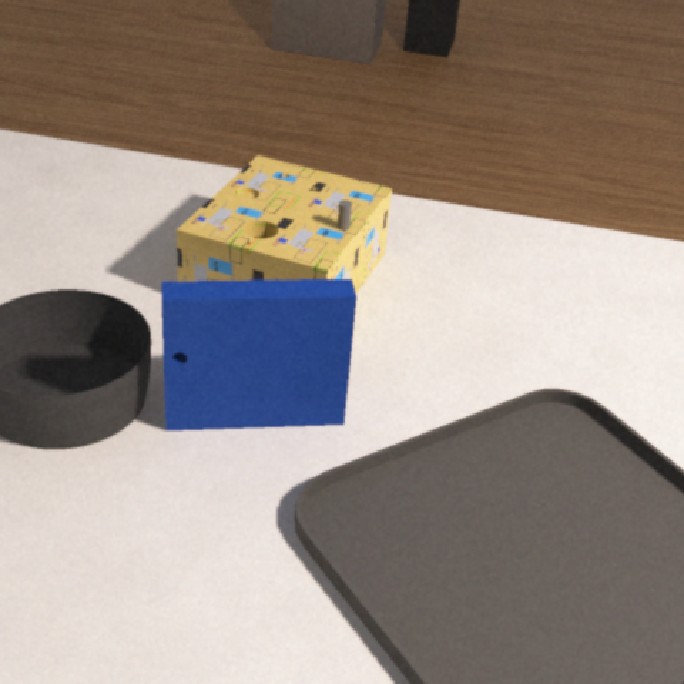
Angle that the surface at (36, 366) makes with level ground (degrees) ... 0
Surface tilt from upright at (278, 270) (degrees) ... 0
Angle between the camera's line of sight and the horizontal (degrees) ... 36
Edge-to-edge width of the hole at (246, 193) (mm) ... 23
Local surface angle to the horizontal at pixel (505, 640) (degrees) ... 0
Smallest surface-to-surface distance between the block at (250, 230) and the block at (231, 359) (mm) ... 84
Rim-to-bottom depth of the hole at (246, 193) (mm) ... 5
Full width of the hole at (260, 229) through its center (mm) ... 31
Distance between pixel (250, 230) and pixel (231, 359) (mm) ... 190
